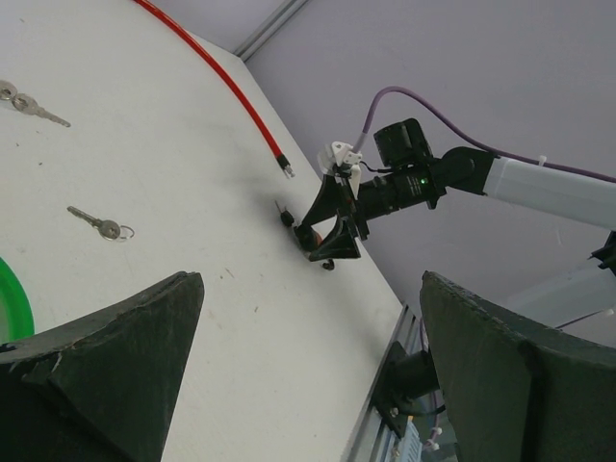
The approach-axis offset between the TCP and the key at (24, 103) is 205 millimeters.
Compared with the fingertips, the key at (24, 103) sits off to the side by 245 millimeters to the left.
